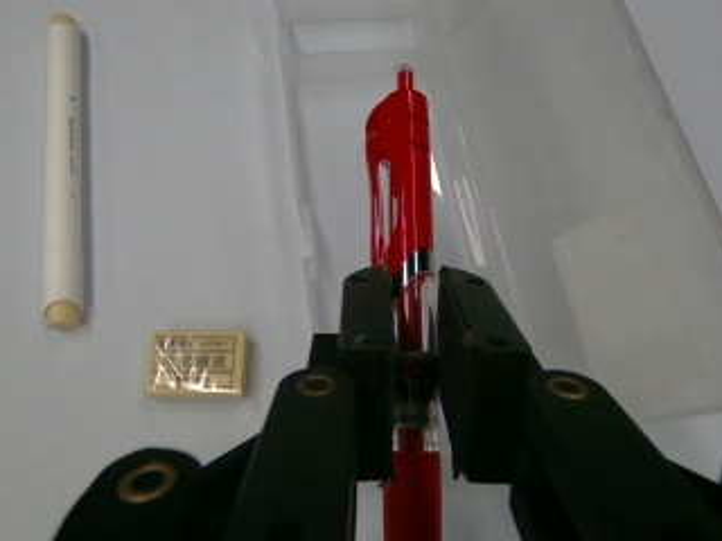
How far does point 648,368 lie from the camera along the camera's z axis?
0.194 m

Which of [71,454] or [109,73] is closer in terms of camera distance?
[71,454]

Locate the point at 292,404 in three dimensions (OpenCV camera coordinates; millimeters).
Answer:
(-9, 18, 64)

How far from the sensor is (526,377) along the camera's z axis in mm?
70

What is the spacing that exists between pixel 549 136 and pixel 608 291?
7.9 cm

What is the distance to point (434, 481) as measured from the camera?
0.086 meters

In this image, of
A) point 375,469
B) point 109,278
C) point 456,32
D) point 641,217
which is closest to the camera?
point 375,469

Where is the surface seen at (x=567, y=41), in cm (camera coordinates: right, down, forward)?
(10.8, -12.0, 25.5)

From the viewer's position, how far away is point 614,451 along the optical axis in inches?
2.18

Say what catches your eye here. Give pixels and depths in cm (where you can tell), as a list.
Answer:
- clear plastic pencil case [608,226]
- red pen [402,170]: 9.5 cm

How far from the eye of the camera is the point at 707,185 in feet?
0.747

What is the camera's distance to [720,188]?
0.228 m

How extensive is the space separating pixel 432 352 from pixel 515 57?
211mm

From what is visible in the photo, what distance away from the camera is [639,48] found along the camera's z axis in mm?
258

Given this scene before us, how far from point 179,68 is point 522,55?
0.554 ft

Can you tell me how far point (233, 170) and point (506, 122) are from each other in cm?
12.9

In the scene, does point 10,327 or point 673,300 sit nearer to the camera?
point 10,327

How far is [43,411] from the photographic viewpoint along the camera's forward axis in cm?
17.1
